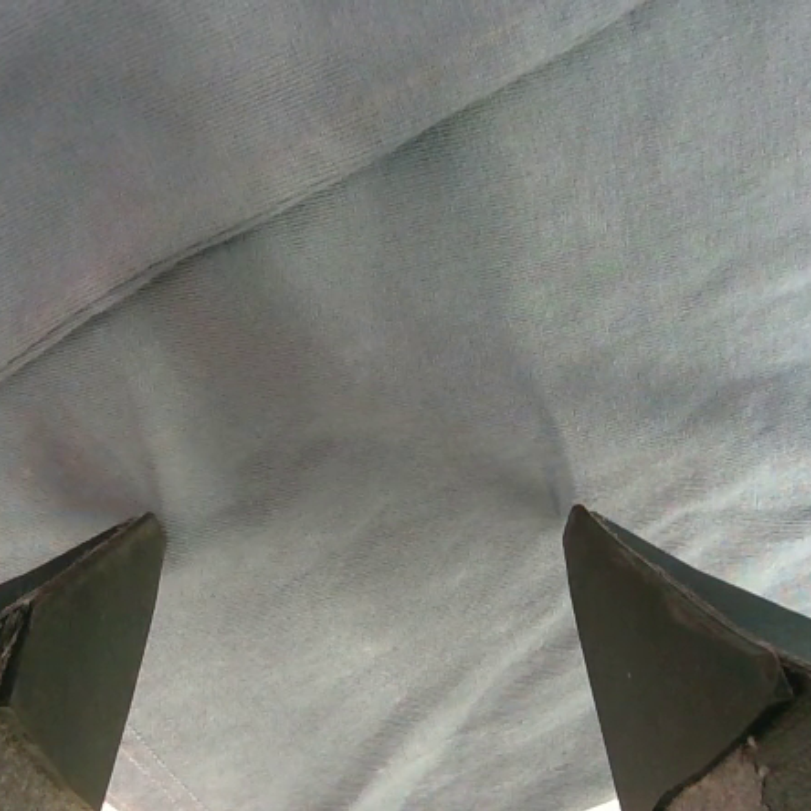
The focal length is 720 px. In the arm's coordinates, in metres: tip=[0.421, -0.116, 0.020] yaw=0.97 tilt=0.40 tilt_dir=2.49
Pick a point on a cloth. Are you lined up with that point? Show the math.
Cloth: pixel (349, 287)
Going straight down, the gripper lands at: (357, 501)
Error right in the picture: about -0.001 m
Error up in the picture: about 0.049 m
Picture right, in the arm's axes = (cos(yaw), sin(yaw)) = (cos(0.97), sin(0.97)) = (0.565, 0.825)
Picture up, in the arm's axes = (-sin(yaw), cos(yaw)) = (-0.825, 0.565)
Move = error right * picture right + error up * picture up = -0.001 * (0.565, 0.825) + 0.049 * (-0.825, 0.565) = (-0.041, 0.027) m
Goal = tip + move = (0.421, -0.116) + (-0.041, 0.027) = (0.380, -0.089) m
Length of the move = sqrt((-0.041)^2 + 0.027^2) = 0.049 m
Lined up (within 0.02 m)? 0.049 >= 0.02, so no
